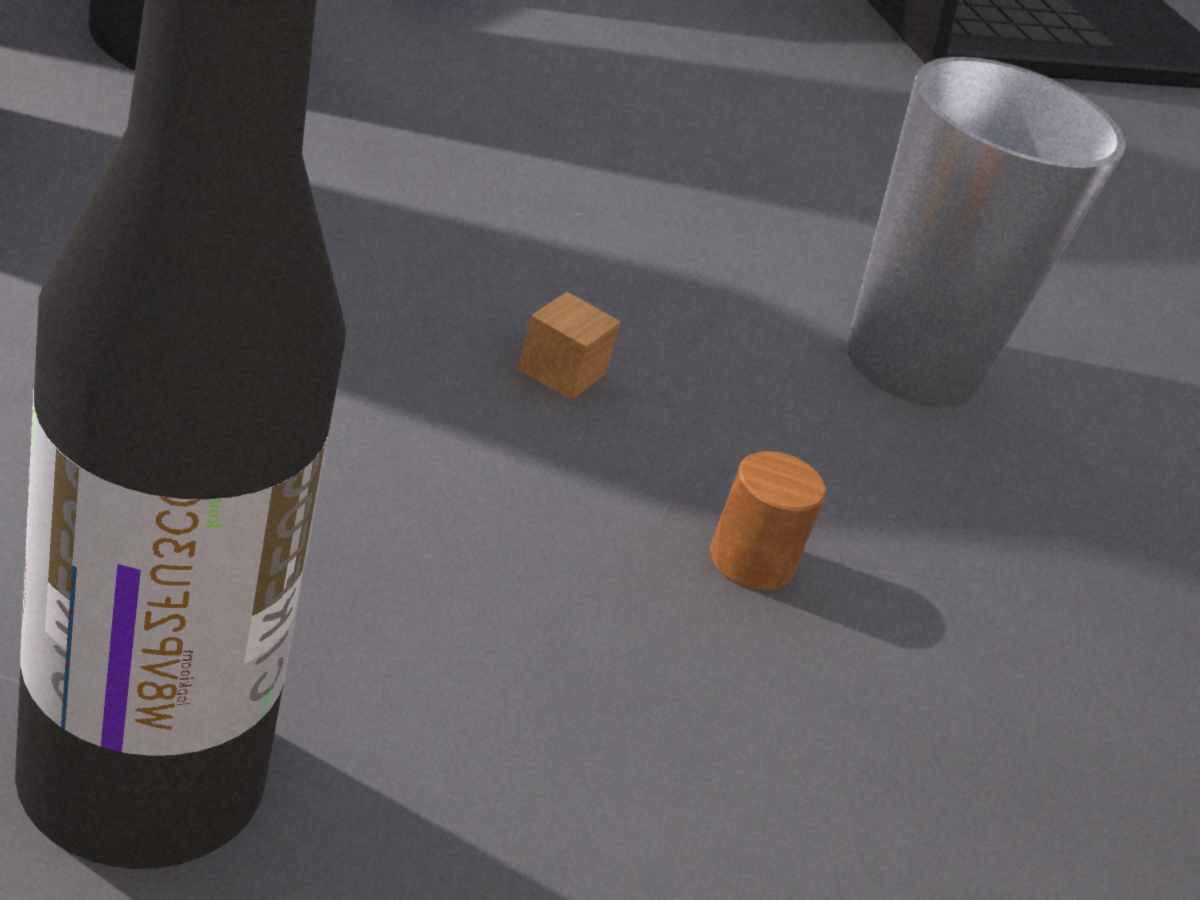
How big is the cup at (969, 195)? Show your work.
True size ≈ 12.4 cm
Opposite edges: (861, 373), (1042, 76)
Size in the image = sqrt((1042 - 861)^2 + (373 - 76)^2) = 348 px
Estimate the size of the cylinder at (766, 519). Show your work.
True size ≈ 4.2 cm
Opposite edges: (741, 584), (792, 456)
Size in the image = sqrt((792 - 741)^2 + (584 - 456)^2) = 138 px
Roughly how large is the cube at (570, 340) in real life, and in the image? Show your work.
True size ≈ 3.1 cm
Opposite edges: (546, 384), (590, 305)
Size in the image = sqrt((590 - 546)^2 + (384 - 305)^2) = 90 px
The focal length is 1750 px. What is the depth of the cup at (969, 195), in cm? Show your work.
Depth = focal length * true size / size in the image = 1750 * 12.4 / 348 = 62.4 cm
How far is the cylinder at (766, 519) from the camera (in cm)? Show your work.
Depth = focal length * true size / size in the image = 1750 * 4.2 / 138 = 53.3 cm
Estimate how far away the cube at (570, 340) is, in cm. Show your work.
Depth = focal length * true size / size in the image = 1750 * 3.1 / 90 = 60.3 cm
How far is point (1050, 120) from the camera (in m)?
0.63
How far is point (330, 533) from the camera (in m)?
0.52
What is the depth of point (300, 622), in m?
0.48
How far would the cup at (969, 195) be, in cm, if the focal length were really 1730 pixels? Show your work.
Depth = focal length * true size / size in the image = 1730 * 12.4 / 348 = 61.6 cm
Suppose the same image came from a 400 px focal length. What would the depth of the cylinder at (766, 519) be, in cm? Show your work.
Depth = focal length * true size / size in the image = 400 * 4.2 / 138 = 12.2 cm
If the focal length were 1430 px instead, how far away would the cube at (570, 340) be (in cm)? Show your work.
Depth = focal length * true size / size in the image = 1430 * 3.1 / 90 = 49.3 cm
